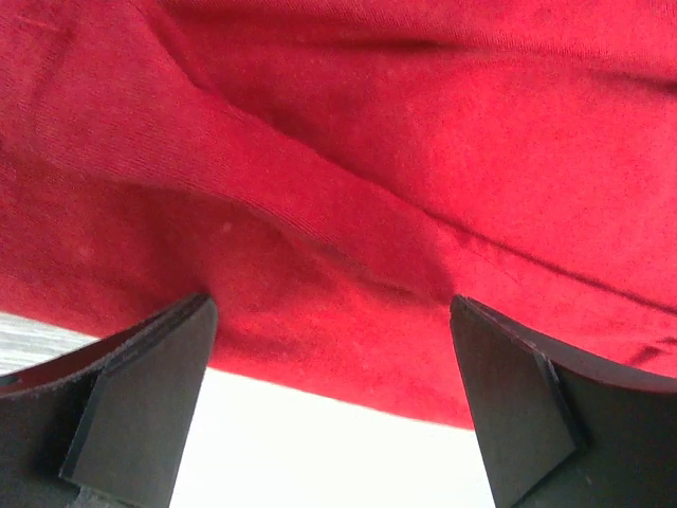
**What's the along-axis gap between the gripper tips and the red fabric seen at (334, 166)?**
~0.036 metres

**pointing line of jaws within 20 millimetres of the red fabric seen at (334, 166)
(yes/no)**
No

